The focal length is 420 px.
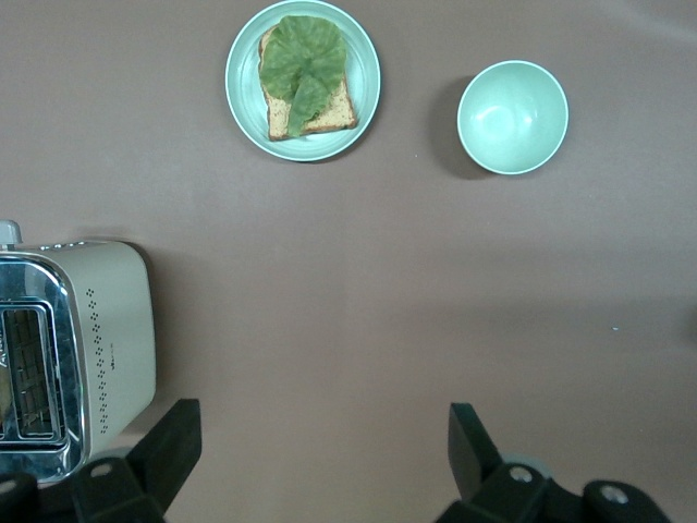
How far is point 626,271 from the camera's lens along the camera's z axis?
0.59 metres

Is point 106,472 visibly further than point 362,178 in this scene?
No

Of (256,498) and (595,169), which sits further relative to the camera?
(256,498)

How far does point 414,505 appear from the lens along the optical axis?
64.3cm

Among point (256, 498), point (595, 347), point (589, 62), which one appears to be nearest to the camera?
point (589, 62)

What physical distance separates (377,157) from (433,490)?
50.3 cm

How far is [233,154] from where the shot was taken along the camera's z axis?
57.4 centimetres

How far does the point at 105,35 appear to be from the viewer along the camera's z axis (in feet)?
1.81

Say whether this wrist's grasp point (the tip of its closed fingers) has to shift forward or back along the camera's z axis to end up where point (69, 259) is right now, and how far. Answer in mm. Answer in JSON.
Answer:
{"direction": "forward", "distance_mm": 283}

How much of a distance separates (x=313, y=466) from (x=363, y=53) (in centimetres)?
58.9

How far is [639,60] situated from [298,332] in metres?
0.59

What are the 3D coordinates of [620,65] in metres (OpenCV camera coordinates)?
(0.354, -0.264, 0.552)

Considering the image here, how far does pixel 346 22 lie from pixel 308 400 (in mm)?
518

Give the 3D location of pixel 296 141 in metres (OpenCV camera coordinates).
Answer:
(-0.074, -0.167, 0.563)

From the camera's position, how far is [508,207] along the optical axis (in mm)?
580

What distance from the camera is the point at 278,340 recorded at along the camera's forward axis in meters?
0.61

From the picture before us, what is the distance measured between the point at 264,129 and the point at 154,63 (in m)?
0.17

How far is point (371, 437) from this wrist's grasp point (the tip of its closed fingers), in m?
0.51

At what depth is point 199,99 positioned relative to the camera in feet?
1.85

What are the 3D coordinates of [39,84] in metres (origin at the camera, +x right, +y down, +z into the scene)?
(-0.419, -0.244, 0.562)

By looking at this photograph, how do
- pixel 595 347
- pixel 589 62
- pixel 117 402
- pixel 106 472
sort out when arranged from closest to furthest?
1. pixel 106 472
2. pixel 117 402
3. pixel 589 62
4. pixel 595 347

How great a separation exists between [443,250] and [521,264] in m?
0.11

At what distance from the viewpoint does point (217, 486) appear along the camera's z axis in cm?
64.3

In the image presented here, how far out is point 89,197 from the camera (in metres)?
0.58

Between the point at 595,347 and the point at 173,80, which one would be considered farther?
the point at 595,347

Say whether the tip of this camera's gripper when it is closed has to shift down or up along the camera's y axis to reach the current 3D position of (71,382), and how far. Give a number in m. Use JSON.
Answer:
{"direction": "down", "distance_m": 0.059}

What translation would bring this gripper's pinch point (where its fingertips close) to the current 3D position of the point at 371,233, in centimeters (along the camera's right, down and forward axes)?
(3.8, -10.7, 42.3)
